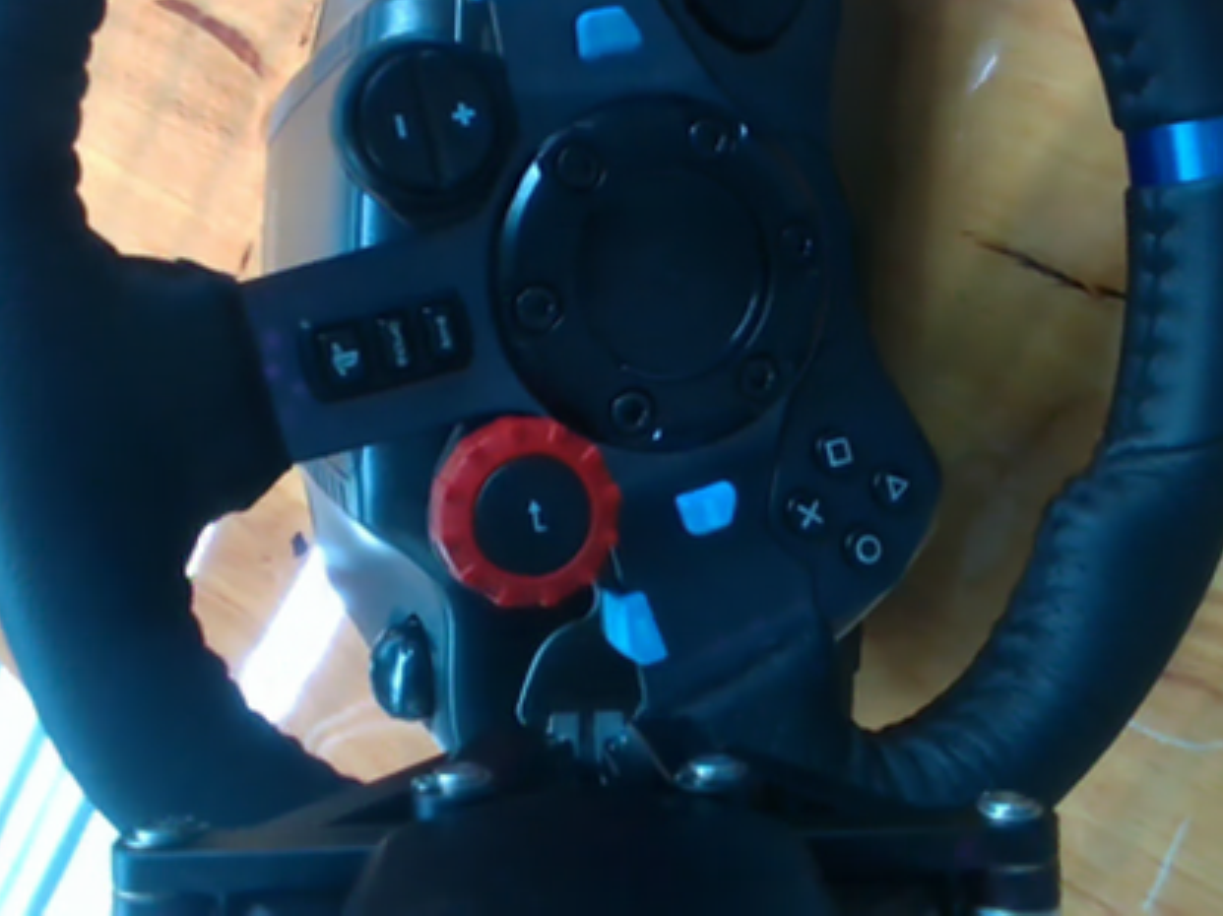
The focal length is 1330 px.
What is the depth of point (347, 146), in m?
0.240
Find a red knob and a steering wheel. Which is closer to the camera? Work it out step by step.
Red knob: pixel (524, 497), depth ≈ 24.6 cm
Steering wheel: pixel (122, 432), depth ≈ 21.8 cm
Depths: 21.8 < 24.6
Answer: steering wheel
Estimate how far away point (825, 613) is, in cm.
27.6
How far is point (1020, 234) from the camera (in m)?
0.384
